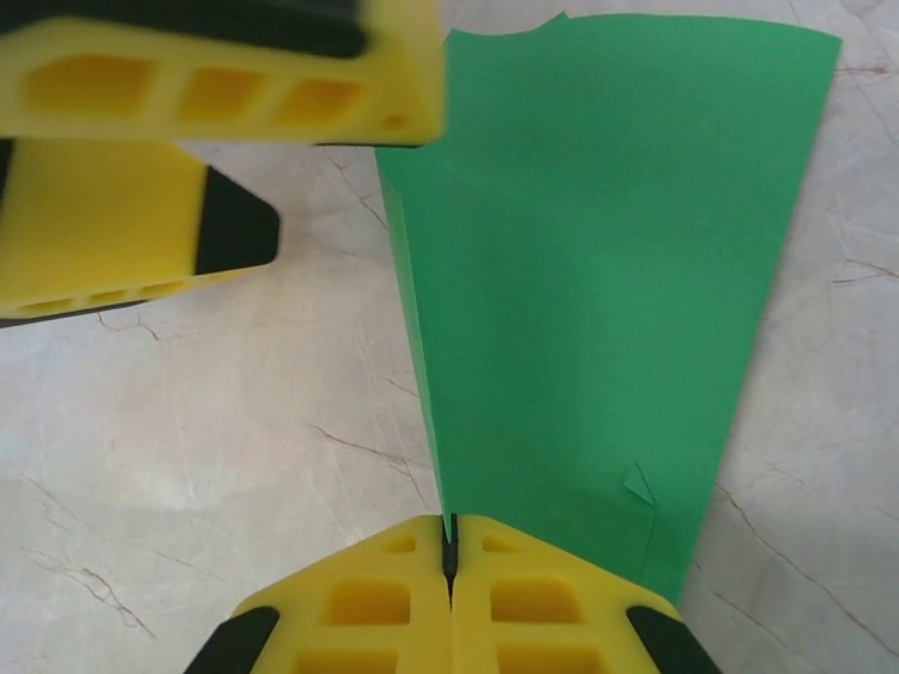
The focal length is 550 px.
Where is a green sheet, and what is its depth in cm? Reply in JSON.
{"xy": [587, 230], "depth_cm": 12.3}
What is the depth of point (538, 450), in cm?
11.2
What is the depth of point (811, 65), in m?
0.118
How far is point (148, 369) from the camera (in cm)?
16.4
